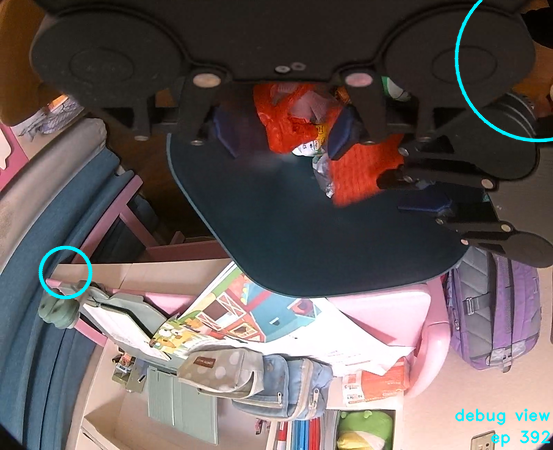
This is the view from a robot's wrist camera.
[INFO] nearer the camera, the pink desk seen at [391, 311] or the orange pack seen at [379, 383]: pink desk
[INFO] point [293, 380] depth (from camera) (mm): 313
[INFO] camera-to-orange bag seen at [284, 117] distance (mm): 304
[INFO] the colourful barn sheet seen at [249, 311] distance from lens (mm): 286
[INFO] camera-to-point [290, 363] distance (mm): 335
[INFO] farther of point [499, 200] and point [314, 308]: point [314, 308]
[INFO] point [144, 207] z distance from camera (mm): 1191
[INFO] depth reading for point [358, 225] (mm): 290
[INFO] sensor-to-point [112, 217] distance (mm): 977
